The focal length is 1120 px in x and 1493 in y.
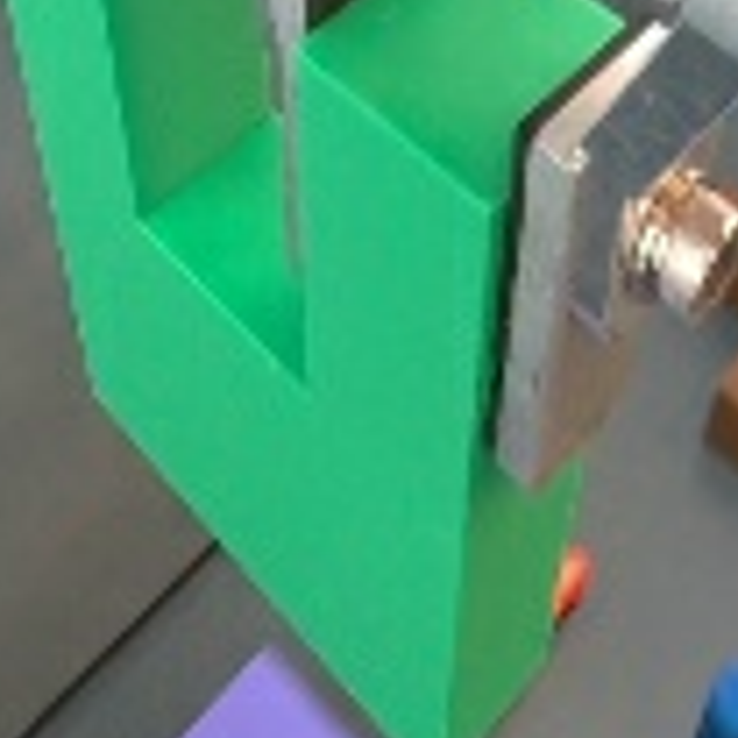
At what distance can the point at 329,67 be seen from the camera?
136 millimetres

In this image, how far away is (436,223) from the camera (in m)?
0.131

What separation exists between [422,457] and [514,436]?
1.9cm

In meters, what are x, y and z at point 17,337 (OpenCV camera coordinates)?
(-0.142, -0.009, 0.455)

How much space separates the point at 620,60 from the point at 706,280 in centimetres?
2.1

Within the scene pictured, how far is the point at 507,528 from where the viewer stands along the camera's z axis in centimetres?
16.8

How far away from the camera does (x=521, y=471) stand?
0.143 m

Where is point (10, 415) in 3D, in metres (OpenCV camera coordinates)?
(-0.145, 0.015, 0.452)

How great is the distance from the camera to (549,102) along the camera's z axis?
13.2 centimetres

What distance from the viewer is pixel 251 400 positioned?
0.619 feet

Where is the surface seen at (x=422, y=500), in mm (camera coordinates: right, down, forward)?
(8, 15, 161)

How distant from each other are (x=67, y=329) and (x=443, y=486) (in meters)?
0.342

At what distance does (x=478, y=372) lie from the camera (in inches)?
5.47

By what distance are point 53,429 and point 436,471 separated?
337 millimetres

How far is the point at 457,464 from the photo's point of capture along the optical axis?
0.150 meters

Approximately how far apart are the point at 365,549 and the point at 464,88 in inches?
2.64

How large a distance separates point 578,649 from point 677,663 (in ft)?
0.141

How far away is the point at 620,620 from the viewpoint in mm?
485
